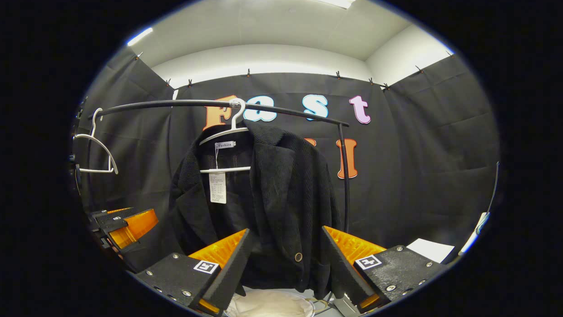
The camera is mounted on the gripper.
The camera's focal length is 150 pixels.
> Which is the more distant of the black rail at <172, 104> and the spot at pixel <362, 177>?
The spot at pixel <362, 177>
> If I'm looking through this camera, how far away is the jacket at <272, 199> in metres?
0.25 m
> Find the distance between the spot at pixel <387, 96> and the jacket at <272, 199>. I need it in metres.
1.57 m
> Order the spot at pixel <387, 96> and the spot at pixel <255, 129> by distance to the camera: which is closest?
The spot at pixel <255, 129>
